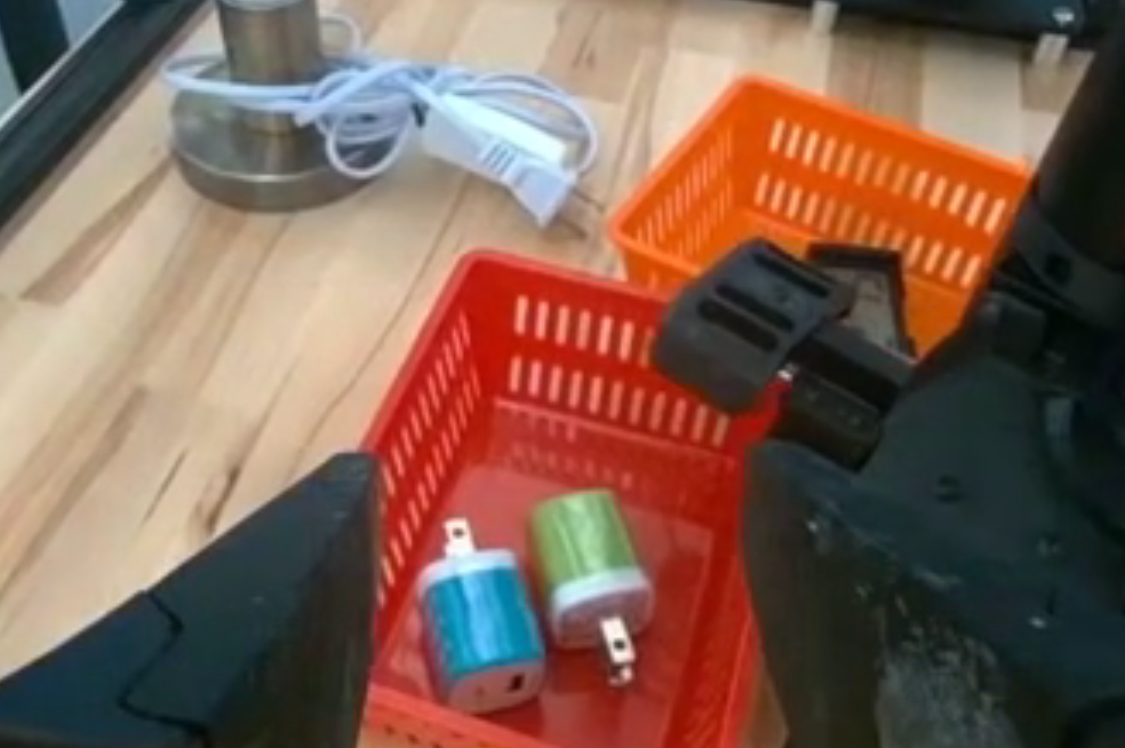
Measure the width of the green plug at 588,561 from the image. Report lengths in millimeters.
approx. 29 mm

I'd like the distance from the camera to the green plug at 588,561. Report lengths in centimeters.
approx. 30.9 cm

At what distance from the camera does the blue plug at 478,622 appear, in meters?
approx. 0.297 m

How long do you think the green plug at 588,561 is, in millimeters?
approx. 54 mm

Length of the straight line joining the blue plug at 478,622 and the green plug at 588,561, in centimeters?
approx. 3.6 cm

